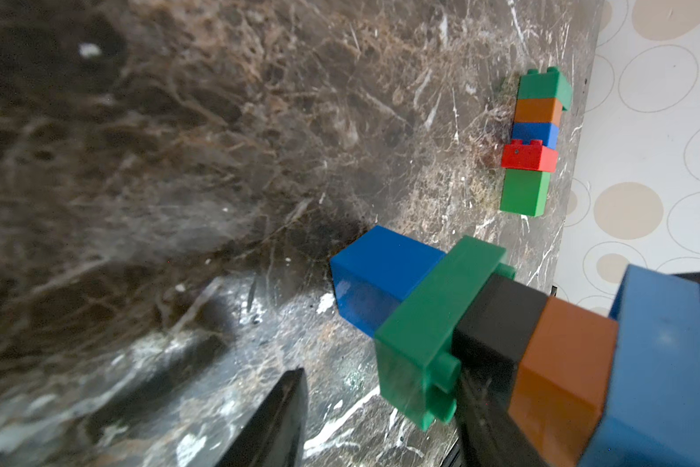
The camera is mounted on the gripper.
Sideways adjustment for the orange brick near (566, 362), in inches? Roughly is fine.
2 in to the right.
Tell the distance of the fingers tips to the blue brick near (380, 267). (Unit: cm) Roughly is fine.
About 4 cm.
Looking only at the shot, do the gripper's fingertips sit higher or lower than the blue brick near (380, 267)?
Lower.
